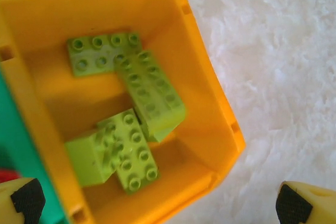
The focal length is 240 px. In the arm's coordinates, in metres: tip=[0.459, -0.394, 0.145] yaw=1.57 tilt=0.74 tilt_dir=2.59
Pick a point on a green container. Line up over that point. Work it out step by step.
Green container: pixel (10, 127)
Where the gripper would land: (110, 170)
Gap right in the picture ≈ -0.058 m
Gap up in the picture ≈ 0.025 m
Picture right, in the arm's axes = (cos(yaw), sin(yaw)) = (cos(1.57), sin(1.57)) = (0.001, 1.000)
Picture up, in the arm's axes = (-sin(yaw), cos(yaw)) = (-1.000, 0.001)
Move = gap right · picture right + gap up · picture up = -0.058 · (0.001, 1.000) + 0.025 · (-1.000, 0.001) = (-0.025, -0.058) m
Goal = tip + move = (0.459, -0.394) + (-0.025, -0.058) = (0.434, -0.452) m
Length of the move = √((-0.025)² + (-0.058)²) = 0.063 m
Lined up already (within 0.02 m)? 0.063 ≥ 0.02, so no
